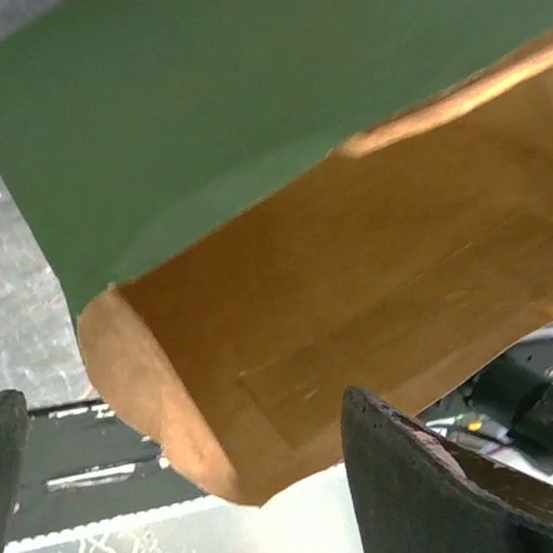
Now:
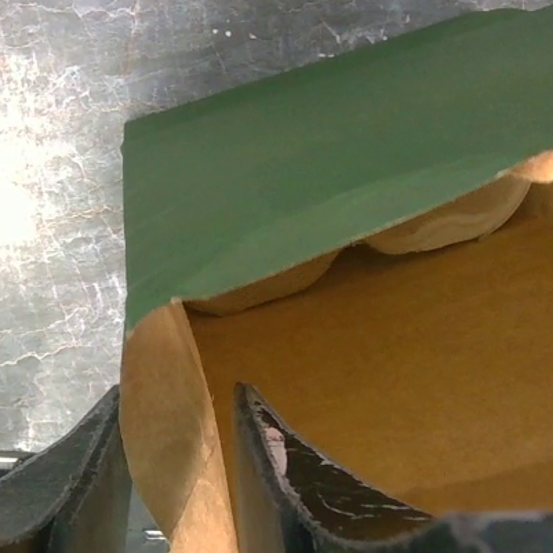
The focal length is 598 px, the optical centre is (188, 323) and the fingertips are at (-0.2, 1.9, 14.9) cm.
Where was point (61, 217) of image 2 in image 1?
out of view
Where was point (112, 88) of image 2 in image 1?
out of view
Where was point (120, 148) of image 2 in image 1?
out of view
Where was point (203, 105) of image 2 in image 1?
[22, 45]
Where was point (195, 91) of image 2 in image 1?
out of view
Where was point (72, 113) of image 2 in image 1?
out of view
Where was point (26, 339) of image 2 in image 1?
out of view
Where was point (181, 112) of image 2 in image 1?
[2, 56]
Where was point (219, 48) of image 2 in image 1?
out of view
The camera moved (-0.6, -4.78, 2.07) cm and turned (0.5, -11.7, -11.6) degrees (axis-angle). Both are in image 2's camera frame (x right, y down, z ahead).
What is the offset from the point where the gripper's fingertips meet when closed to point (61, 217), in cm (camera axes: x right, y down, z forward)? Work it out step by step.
Match in image 1: out of view, so can't triangulate
Depth ~ 36.4 cm
Right of the camera = (x - centre x) * depth / focal length = (61 - 188) * 36.4 / 598 = -7.7 cm
Down from the camera = (y - centre y) * depth / focal length = (217 - 323) * 36.4 / 598 = -6.5 cm
Offset = (right, down, depth) - fingertips = (-7.7, -6.5, 36.4) - (-0.2, 1.9, 14.9) = (-7.5, -8.4, 21.5) cm
If I closed now, would that point be between the fingertips? no
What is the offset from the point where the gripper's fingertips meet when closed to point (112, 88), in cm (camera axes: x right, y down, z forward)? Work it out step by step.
Match in image 1: out of view, so can't triangulate
Depth ~ 33.5 cm
Right of the camera = (x - centre x) * depth / focal length = (112 - 188) * 33.5 / 598 = -4.3 cm
Down from the camera = (y - centre y) * depth / focal length = (88 - 323) * 33.5 / 598 = -13.2 cm
Offset = (right, down, depth) - fingertips = (-4.3, -13.2, 33.5) - (-0.2, 1.9, 14.9) = (-4.1, -15.1, 18.6) cm
If I closed now, would that point be between the fingertips? no
